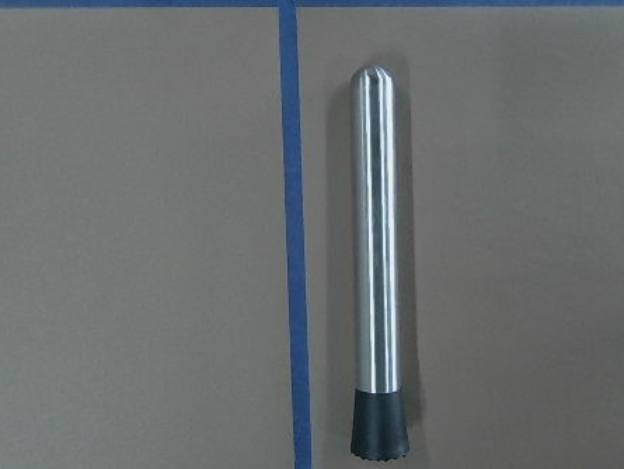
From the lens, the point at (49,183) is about 14in away.
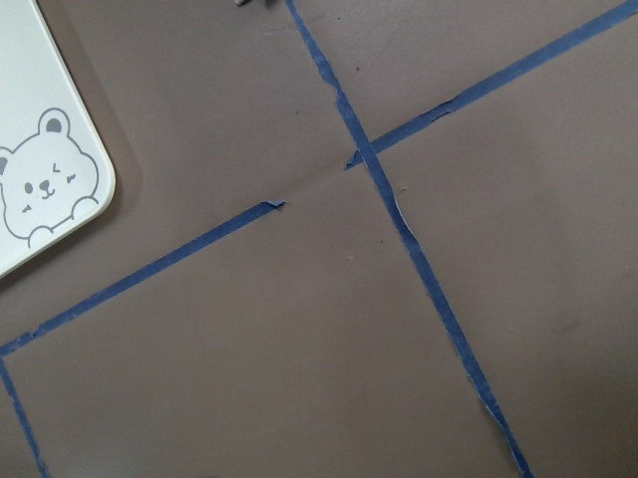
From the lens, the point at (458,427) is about 13in away.
